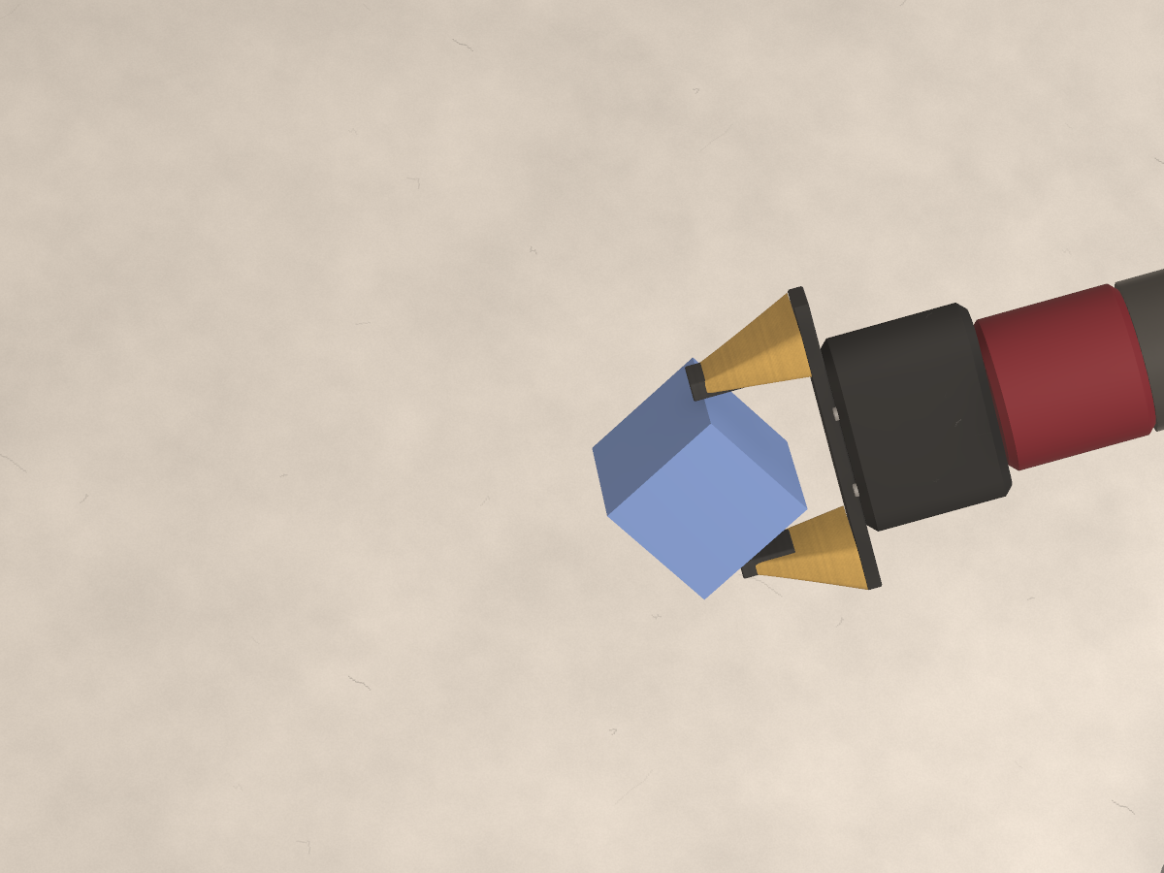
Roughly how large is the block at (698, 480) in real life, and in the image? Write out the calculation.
True size ~ 7.4 cm
Edge pixels: (634, 409), (760, 549)
Apparent size = sqrt((760 - 634)**2 + (549 - 409)**2) = 188 px
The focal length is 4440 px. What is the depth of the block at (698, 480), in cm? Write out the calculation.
Depth = focal length * true size / apparent size = 4440 * 7.4 / 188 = 174.8 cm
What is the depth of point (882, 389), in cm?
164.5
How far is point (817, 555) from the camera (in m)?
1.68
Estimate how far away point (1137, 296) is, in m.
1.65
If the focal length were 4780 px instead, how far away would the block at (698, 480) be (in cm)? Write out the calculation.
Depth = focal length * true size / apparent size = 4780 * 7.4 / 188 = 188.1 cm
